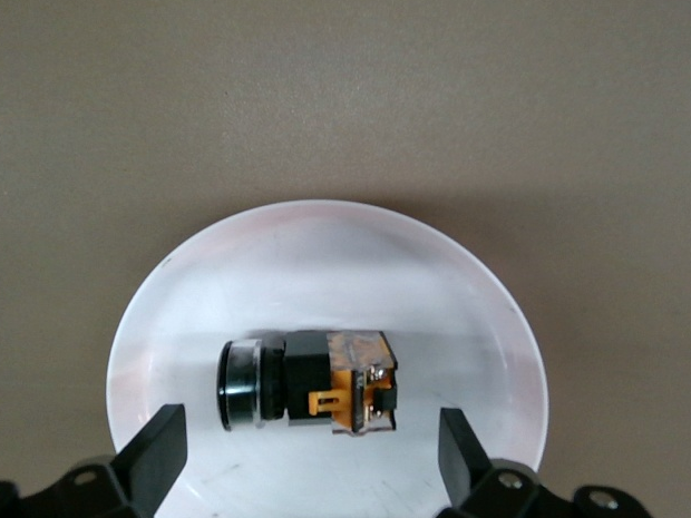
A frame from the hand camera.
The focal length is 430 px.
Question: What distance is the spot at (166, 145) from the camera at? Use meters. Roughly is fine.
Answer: 0.18

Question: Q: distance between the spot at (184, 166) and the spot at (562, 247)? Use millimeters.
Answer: 161

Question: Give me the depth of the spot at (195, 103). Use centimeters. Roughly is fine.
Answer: 17

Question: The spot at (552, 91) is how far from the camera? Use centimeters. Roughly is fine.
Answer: 17

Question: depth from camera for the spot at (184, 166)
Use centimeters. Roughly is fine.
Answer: 18

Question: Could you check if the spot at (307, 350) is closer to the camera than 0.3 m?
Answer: Yes

